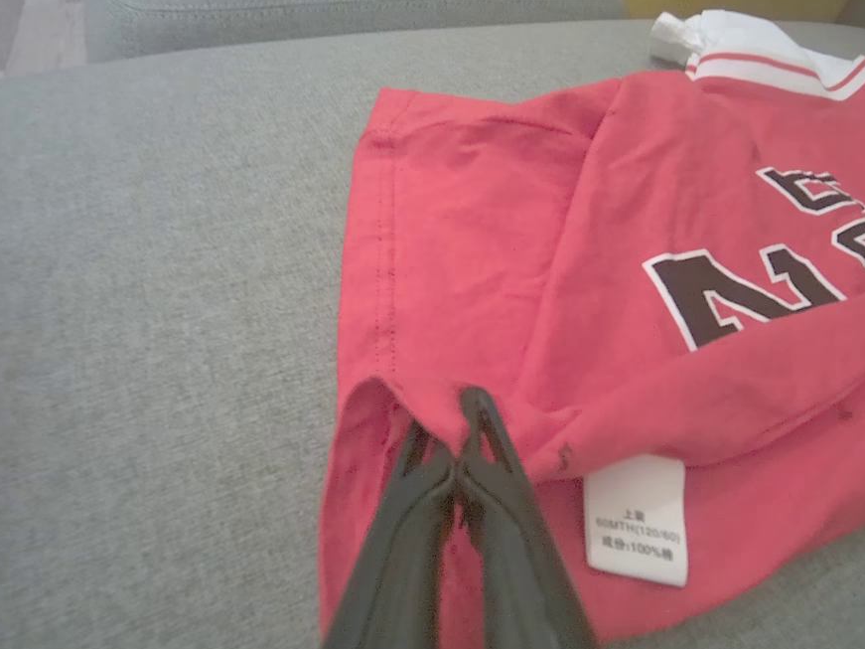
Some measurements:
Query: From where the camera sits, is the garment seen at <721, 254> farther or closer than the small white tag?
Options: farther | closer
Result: farther
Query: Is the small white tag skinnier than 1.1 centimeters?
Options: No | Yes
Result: No
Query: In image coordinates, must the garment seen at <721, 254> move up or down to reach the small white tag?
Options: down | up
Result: down
